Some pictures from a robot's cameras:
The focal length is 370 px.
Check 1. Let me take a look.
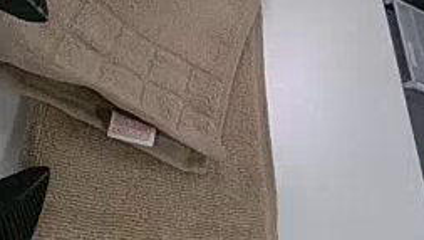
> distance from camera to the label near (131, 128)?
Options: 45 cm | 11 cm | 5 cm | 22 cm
22 cm
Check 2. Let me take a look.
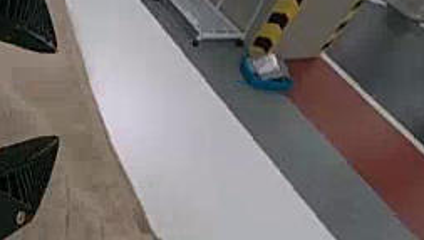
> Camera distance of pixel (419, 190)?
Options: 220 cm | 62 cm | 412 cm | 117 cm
220 cm
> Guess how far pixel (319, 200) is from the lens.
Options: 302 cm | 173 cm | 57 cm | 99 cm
173 cm
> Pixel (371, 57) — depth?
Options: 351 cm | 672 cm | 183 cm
351 cm
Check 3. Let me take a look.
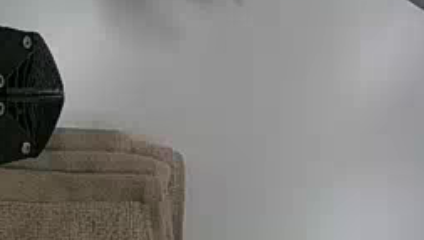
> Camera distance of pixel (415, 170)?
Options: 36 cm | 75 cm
36 cm
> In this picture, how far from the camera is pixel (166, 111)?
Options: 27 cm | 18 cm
27 cm
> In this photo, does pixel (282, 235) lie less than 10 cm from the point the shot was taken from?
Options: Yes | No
No
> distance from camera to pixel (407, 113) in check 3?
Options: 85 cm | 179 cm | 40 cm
40 cm
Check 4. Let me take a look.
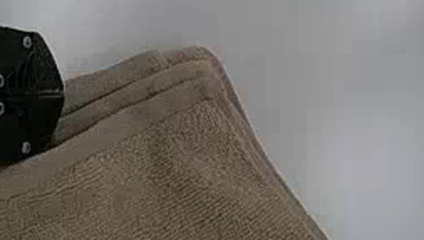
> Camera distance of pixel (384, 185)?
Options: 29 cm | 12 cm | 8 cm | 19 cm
29 cm
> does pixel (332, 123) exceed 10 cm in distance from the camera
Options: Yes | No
Yes
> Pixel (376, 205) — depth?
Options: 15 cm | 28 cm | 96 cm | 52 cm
28 cm
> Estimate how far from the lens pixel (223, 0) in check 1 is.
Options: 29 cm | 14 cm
29 cm
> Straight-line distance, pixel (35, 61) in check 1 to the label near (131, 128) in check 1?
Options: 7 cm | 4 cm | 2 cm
7 cm
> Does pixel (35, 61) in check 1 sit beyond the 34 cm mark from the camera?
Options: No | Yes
No
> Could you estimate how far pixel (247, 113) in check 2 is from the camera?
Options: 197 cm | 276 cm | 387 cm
197 cm
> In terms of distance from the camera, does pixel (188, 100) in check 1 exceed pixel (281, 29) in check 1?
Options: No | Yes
No
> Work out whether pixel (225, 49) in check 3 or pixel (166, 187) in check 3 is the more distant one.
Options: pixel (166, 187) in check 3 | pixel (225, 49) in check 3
pixel (225, 49) in check 3
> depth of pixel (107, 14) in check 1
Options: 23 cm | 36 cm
23 cm
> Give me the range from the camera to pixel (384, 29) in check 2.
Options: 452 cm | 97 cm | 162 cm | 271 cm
452 cm
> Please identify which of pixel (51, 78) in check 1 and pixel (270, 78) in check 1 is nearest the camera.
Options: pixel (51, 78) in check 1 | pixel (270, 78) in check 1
pixel (51, 78) in check 1
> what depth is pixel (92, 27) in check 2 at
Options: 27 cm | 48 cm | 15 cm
48 cm
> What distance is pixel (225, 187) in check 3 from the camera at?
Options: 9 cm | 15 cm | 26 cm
26 cm
